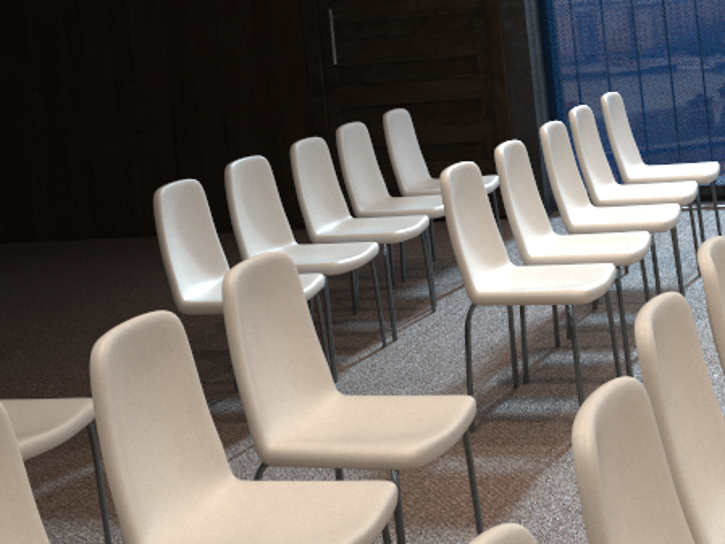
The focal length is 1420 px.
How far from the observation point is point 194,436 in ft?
11.4

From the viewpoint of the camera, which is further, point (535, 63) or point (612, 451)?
point (535, 63)

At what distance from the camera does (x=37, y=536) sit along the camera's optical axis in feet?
9.68

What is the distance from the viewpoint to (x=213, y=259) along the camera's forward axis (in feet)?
19.4

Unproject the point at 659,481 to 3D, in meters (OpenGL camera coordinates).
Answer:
(0.50, -0.34, -2.48)

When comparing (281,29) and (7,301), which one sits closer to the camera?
(7,301)

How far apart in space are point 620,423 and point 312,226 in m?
4.38

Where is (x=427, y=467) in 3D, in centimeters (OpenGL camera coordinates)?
(22, -62, -492)

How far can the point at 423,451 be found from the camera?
3.60 metres

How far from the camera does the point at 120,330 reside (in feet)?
10.7

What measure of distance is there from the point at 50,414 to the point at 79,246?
20.1 feet

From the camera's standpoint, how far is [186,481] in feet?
11.2

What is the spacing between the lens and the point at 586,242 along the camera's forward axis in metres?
5.86

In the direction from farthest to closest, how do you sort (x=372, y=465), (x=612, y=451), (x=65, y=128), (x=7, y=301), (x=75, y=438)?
(x=65, y=128), (x=7, y=301), (x=75, y=438), (x=372, y=465), (x=612, y=451)

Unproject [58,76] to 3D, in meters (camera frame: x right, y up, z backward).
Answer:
(-2.20, 1.41, -10.41)

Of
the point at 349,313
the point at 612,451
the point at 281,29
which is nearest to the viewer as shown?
the point at 612,451

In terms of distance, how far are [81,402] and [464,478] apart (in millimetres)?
1236

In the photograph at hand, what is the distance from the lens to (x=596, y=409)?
2286mm

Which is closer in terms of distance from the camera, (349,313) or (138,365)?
(138,365)

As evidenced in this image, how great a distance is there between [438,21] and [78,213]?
10.1 feet

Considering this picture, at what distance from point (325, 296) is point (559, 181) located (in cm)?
119

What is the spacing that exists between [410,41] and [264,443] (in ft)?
19.5

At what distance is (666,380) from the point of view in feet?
9.55
